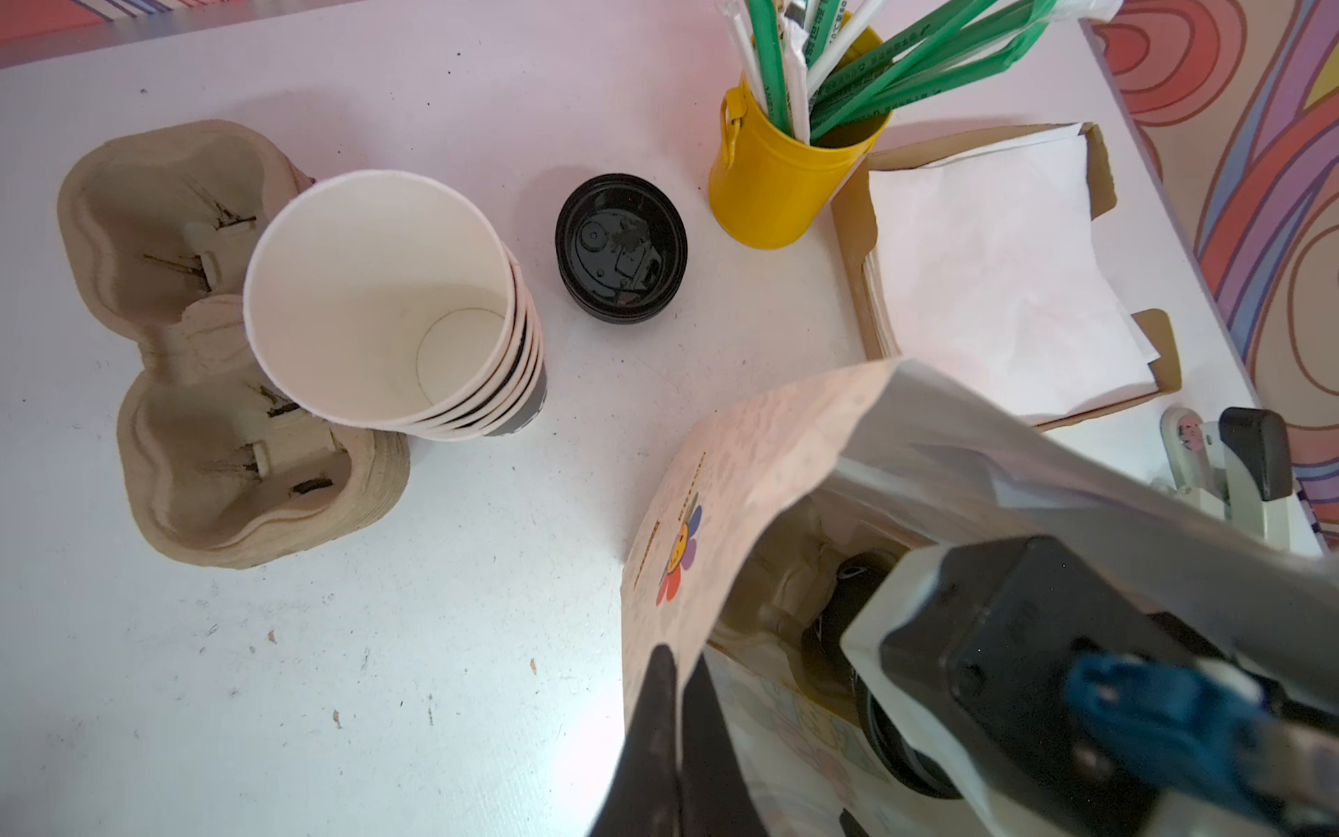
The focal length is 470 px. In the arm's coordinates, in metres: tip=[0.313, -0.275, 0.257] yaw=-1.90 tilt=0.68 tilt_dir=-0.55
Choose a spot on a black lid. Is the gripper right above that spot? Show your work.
Black lid: pixel (621, 239)
Where the gripper would land: (614, 558)
Offset right in the image ≈ -0.001 m
Offset up in the image ≈ 0.210 m
Image right, in the arm's axes = (cos(yaw), sin(yaw)) = (cos(-1.90), sin(-1.90)) = (-0.323, -0.946)
Image up, in the arm's axes = (-sin(yaw), cos(yaw)) = (0.946, -0.323)
Move = offset right × image right + offset up × image up = -0.001 × (-0.323, -0.946) + 0.210 × (0.946, -0.323) = (0.199, -0.067) m
Goal = tip + move = (0.313, -0.275) + (0.199, -0.067) = (0.512, -0.342) m
Length of the move = √(0.199² + (-0.067)²) = 0.210 m
Lined up (within 0.02 m)? 0.210 ≥ 0.02, so no
